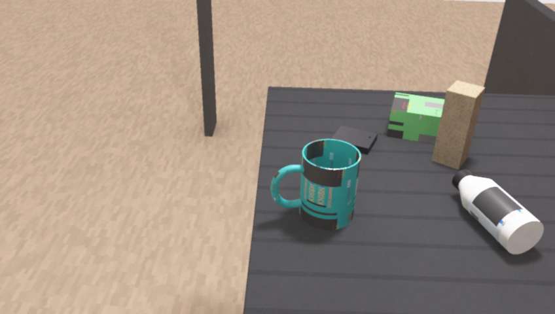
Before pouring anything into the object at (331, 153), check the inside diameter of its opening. 0.070 m
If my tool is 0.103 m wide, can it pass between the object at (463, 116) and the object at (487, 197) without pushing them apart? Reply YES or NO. NO
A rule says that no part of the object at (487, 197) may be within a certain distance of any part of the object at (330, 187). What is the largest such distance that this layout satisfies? 0.146 m
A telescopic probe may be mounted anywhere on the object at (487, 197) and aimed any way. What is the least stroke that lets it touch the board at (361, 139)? 0.147 m
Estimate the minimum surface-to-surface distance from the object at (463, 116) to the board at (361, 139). 0.097 m
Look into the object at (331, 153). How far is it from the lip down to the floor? 0.085 m
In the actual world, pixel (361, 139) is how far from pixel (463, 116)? 0.165 m
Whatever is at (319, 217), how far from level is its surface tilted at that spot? 90°
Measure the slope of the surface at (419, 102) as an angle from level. 0°
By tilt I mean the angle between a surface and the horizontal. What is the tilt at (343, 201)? 90°
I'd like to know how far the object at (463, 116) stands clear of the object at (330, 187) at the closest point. 0.189 m
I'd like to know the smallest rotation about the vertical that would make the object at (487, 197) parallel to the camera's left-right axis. 73°
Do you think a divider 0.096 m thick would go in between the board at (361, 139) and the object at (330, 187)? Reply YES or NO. YES
